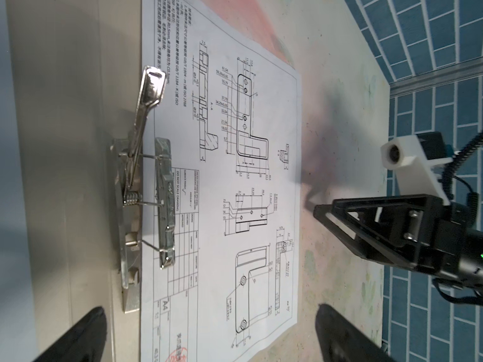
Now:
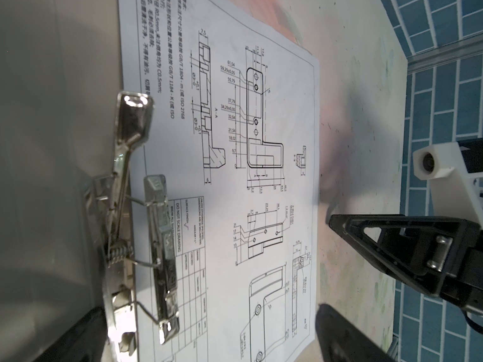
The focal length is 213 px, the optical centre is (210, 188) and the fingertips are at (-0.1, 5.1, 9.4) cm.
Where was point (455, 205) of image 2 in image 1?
[419, 188]
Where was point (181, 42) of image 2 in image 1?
[185, 48]
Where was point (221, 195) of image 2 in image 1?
[213, 172]
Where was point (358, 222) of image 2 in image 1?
[342, 203]
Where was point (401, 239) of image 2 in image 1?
[379, 225]
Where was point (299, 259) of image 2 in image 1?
[282, 243]
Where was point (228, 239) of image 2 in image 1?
[218, 211]
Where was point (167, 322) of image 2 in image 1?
[165, 251]
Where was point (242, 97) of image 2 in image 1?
[234, 96]
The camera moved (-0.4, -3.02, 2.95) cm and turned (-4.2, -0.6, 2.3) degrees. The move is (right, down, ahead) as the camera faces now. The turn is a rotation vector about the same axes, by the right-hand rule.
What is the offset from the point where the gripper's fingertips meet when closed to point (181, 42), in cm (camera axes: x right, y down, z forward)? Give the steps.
Same point in image 1: (185, 48)
Lens distortion: small, but non-square pixels can throw off triangulation
Depth: about 12.5 cm
Right of the camera: about -1.7 cm
Down from the camera: about -8.1 cm
Offset = (right, down, depth) - fingertips = (-1.7, -8.1, 12.5) - (-0.1, 5.1, 9.4) = (-1.6, -13.2, 3.1) cm
Between the fingers? no
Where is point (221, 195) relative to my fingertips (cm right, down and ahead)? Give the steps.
Same point in image 1: (213, 172)
Lens distortion: small
Without the rotation = (213, 172) rotated by (4.2, 0.6, -2.3) degrees = (214, 156)
Disparity in y = 156 - 195 = -39 px
Pixels from centre = 156 - 188 = -32 px
Depth = (focal length * move down - pixels from centre * move ahead) / disparity = (213 * (-3.02) - (-32) * 2.95) / (-39) = (-643.26 - (-94.4)) / (-39) = -548.86 / (-39) = 14.1 cm
Right of the camera = (x - centre x) * depth / focal length = (221 - 210) * 14.1 / 213 = 0.7 cm
Down from the camera = (y - centre y) * depth / focal length = (195 - 188) * 14.1 / 213 = 0.5 cm
Offset = (right, down, depth) - fingertips = (0.7, 0.5, 14.1) - (-0.1, 5.1, 9.4) = (0.8, -4.6, 4.7) cm
Between the fingers? no
